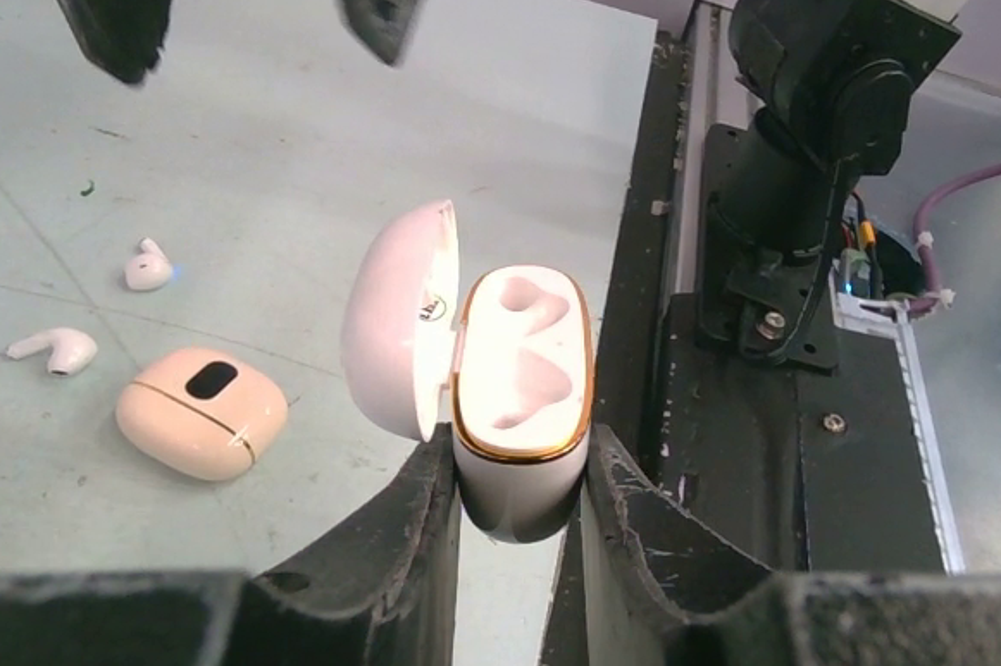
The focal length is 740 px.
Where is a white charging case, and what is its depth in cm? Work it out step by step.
Location: (507, 353)
Edges: (368, 249), (584, 461)
Apparent span = √((584 - 368)² + (461 - 249)²) = 303 px
Physical span ≈ 4.8 cm
Distance = focal length × physical span / apparent span = 740 × 4.8 / 303 = 11.7 cm
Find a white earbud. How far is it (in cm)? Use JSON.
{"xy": [76, 348], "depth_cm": 27.4}
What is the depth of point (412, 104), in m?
0.448
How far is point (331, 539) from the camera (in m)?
0.090
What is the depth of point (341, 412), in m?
0.292
